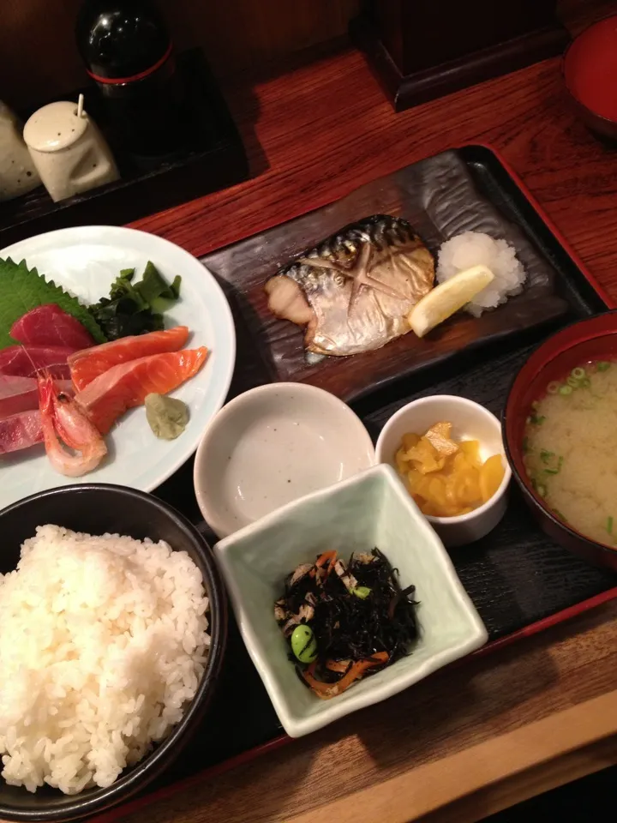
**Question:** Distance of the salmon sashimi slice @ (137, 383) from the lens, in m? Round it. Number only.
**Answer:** 0.52

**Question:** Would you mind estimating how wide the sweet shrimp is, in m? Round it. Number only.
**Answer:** 0.03

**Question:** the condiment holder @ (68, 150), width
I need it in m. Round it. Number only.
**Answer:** 0.06

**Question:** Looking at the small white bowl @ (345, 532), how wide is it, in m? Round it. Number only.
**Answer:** 0.10

